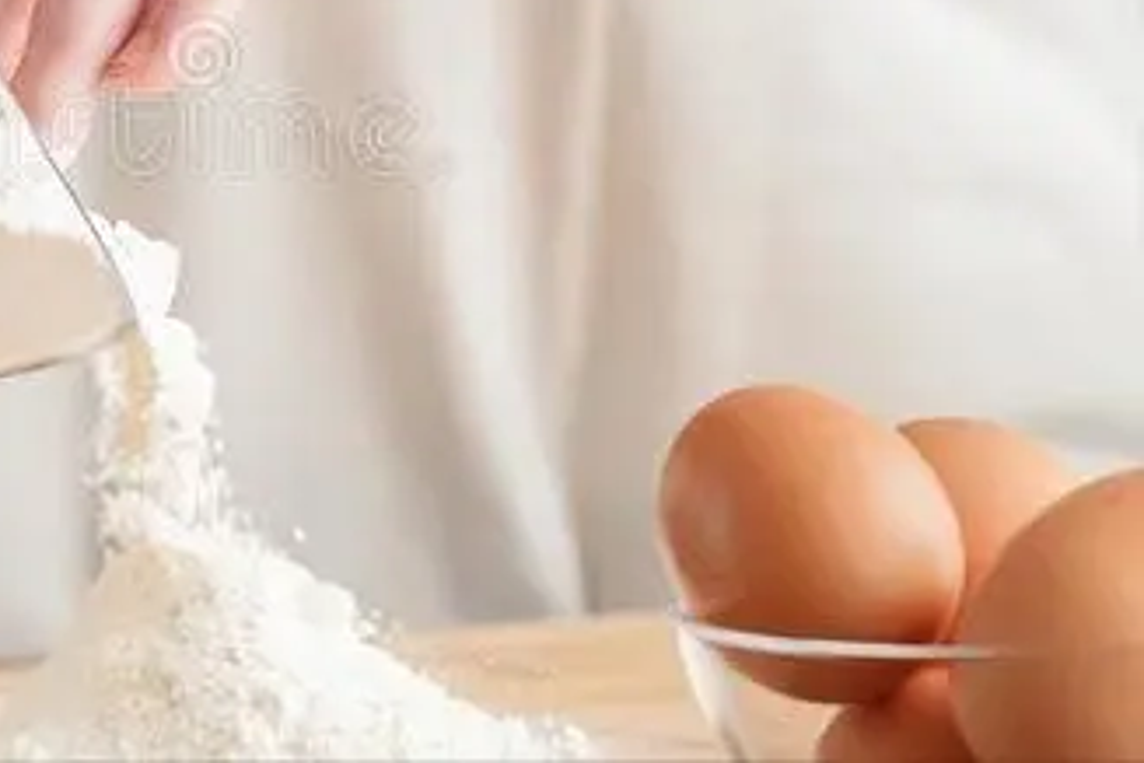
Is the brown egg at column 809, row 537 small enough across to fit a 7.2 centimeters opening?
Yes.
